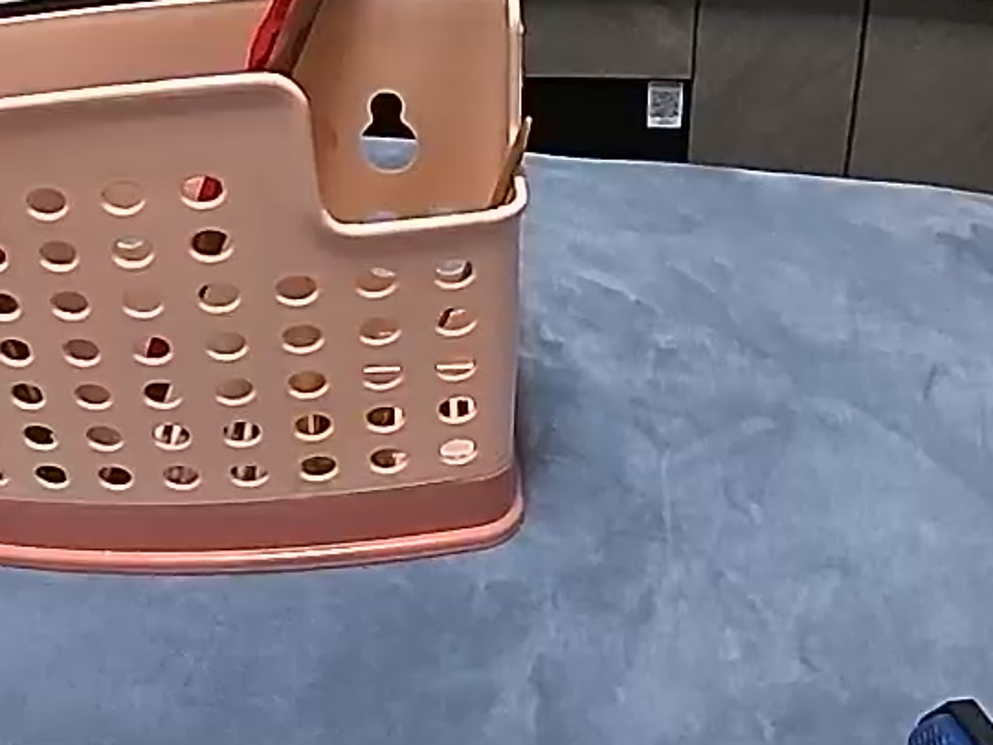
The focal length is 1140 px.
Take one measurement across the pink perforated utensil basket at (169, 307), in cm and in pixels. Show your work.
Actual size ≈ 16.0 cm
Edges: (144, 2), (187, 567)
Apparent size = √((187 − 144)² + (567 − 2)²) = 567 px
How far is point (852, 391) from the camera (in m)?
0.38
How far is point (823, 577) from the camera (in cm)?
31.4
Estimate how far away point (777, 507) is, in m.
0.34
